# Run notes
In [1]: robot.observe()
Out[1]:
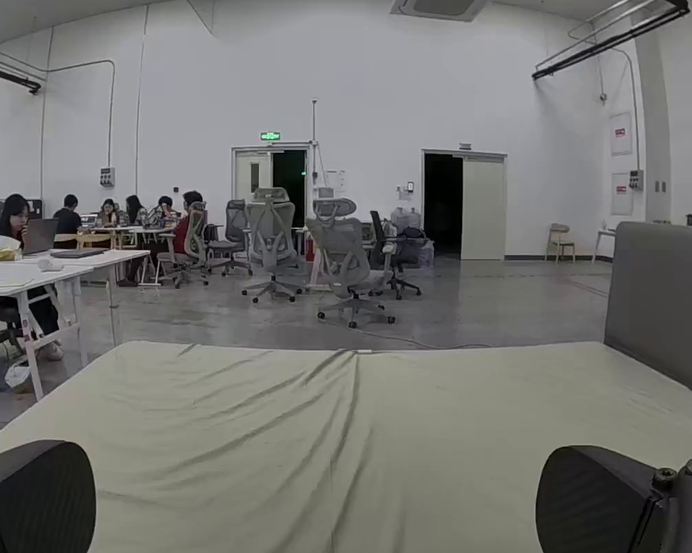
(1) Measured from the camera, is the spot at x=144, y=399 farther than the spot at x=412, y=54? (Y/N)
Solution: N
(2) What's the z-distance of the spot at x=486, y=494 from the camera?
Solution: 26.2 inches
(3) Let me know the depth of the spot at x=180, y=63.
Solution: 231.3 inches
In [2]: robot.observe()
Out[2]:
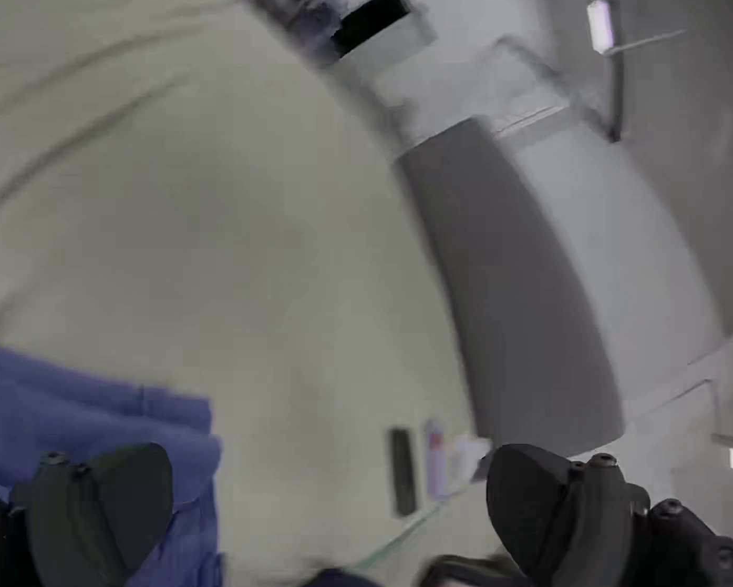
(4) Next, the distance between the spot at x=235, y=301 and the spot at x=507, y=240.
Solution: 39.7 inches
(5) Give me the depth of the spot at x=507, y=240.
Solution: 41.1 inches
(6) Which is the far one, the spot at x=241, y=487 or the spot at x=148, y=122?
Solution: the spot at x=148, y=122
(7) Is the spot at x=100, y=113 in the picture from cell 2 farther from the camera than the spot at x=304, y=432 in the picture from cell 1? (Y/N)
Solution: N
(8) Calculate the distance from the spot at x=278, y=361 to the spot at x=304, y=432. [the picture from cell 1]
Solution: 16.4 inches
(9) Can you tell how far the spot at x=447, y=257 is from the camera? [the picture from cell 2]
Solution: 45.2 inches
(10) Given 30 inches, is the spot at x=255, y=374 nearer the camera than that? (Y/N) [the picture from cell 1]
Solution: N
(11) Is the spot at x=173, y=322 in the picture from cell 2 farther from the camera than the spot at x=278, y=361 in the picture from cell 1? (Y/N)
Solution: N
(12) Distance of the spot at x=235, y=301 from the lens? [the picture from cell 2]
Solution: 13.4 inches
